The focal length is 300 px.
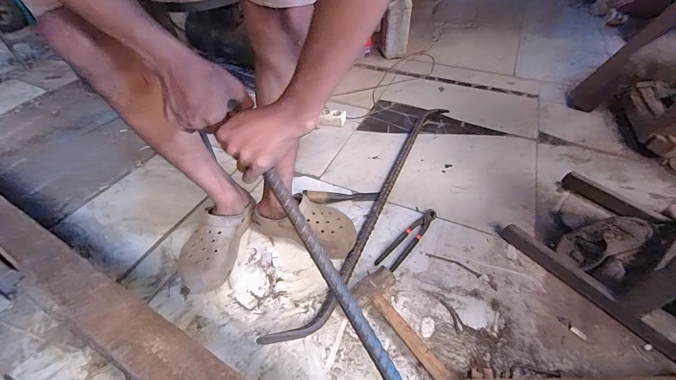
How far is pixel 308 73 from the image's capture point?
1.090ft

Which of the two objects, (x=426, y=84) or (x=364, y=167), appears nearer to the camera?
(x=364, y=167)

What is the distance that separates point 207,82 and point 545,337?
74.9 centimetres

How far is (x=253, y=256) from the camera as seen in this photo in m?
0.732

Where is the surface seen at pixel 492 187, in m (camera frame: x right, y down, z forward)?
(0.472, -0.009, 0.907)

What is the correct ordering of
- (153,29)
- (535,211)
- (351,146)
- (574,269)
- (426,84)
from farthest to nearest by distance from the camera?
(426,84) > (351,146) > (535,211) > (574,269) > (153,29)

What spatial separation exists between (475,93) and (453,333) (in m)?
1.071

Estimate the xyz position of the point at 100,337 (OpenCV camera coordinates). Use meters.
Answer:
(-0.390, 0.242, 0.489)

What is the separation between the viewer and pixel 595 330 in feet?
1.959

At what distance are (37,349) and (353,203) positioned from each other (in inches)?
29.62

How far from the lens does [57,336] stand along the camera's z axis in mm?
612

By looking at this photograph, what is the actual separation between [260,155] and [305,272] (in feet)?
1.376

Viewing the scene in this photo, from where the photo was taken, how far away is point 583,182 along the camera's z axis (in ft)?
2.826

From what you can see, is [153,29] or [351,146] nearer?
[153,29]

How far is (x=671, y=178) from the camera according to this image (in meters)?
0.900

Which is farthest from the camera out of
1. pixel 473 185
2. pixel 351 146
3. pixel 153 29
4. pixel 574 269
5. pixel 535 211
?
pixel 351 146

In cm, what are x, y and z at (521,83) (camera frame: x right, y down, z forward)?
(82.5, -48.0, 133.8)

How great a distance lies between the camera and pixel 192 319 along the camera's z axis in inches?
24.71

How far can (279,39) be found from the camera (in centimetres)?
44.2

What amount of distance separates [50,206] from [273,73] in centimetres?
88.6

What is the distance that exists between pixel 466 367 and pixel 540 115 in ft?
3.434

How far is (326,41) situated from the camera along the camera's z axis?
1.005 ft

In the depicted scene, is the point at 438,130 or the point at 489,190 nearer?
the point at 489,190
